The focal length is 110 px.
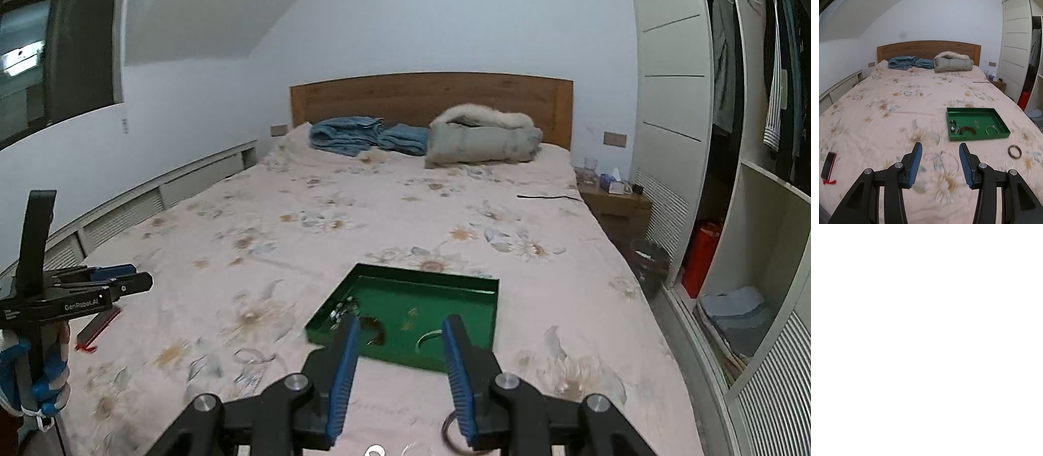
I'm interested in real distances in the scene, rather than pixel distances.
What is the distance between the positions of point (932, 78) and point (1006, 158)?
40.36 inches

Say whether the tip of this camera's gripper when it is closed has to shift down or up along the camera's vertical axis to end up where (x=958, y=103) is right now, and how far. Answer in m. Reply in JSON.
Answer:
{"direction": "up", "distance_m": 0.095}

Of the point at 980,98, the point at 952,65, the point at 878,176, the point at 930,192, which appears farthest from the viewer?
the point at 952,65

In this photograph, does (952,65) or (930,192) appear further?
(952,65)

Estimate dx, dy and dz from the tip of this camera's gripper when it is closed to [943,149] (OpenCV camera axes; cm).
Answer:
(3.6, 10.2, 25.6)

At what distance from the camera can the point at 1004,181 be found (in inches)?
2.09

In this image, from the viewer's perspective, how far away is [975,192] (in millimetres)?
233

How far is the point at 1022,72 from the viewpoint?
105.0cm

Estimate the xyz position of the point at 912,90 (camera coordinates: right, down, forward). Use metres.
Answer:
(-0.153, -0.176, 0.852)

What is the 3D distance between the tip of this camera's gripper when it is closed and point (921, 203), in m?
0.235

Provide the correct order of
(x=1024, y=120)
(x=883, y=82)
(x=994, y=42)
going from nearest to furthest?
(x=1024, y=120)
(x=883, y=82)
(x=994, y=42)

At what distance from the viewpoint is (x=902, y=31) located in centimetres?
138.9

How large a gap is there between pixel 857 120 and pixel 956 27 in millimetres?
1865

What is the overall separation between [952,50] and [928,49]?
1.293 feet

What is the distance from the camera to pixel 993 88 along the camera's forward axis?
0.957 metres

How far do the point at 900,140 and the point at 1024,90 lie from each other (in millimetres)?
1797

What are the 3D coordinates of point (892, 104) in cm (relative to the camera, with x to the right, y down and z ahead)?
(-25.4, -5.1, 67.4)

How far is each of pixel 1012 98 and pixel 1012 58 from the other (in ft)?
2.298

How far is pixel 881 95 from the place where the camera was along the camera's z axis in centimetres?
81.8

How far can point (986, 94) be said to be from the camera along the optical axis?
82.3 cm

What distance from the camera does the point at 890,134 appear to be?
45.1 centimetres

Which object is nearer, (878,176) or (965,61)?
(878,176)

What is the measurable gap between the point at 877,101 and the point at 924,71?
854 millimetres

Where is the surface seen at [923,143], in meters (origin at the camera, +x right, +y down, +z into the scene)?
(-0.030, 0.125, 0.409)

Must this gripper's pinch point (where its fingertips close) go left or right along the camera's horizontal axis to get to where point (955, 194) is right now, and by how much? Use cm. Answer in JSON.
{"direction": "right", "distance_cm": 5.5}

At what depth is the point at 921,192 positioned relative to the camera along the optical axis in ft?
0.808
